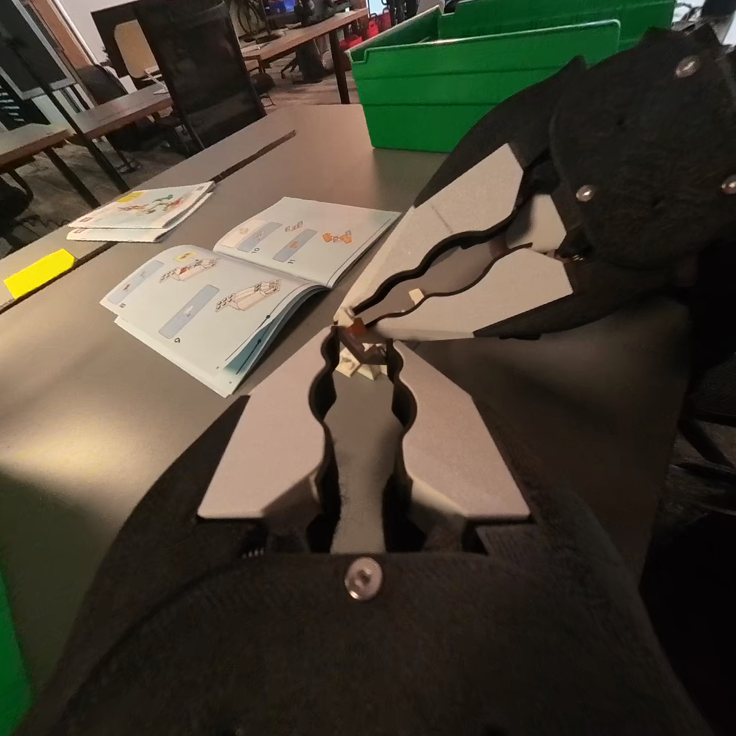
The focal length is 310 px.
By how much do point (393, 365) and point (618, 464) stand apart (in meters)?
0.122

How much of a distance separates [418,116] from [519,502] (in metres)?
0.450

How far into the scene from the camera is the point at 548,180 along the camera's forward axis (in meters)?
0.119

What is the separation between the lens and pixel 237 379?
0.726ft

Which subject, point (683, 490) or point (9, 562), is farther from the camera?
point (683, 490)

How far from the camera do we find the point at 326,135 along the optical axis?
517 millimetres

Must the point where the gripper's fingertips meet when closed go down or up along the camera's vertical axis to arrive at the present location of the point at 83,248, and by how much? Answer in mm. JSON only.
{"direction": "up", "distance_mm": 147}

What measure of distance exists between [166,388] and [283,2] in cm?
543.5

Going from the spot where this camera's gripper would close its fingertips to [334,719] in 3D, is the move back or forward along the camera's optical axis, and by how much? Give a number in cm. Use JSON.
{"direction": "back", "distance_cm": 11.5}

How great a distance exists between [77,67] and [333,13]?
2.851 m

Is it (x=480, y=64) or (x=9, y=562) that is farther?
(x=480, y=64)

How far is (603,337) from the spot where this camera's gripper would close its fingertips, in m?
0.151

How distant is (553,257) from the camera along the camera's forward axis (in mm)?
131

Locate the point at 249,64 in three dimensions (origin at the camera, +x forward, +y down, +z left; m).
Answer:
(2.028, -1.995, 0.777)

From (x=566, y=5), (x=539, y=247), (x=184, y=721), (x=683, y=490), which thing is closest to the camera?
(x=184, y=721)

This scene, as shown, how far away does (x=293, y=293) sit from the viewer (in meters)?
0.239

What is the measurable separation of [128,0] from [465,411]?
740.8 cm

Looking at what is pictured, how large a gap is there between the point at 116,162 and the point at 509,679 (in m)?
5.244

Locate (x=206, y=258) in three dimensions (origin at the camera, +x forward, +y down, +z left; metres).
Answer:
(0.289, -0.103, 0.151)

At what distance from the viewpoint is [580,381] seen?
17.7 cm

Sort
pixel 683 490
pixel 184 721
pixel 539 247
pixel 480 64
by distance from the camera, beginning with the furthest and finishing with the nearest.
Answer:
1. pixel 480 64
2. pixel 683 490
3. pixel 539 247
4. pixel 184 721

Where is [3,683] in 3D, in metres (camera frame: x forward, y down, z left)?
(0.130, 0.133, 0.154)

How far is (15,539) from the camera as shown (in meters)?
0.182

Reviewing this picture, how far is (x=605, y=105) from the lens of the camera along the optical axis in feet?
0.349

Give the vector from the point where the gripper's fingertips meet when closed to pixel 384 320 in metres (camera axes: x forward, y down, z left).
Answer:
(-0.007, -0.007, -0.007)

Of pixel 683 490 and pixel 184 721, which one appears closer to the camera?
pixel 184 721

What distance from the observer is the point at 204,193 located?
0.447 m
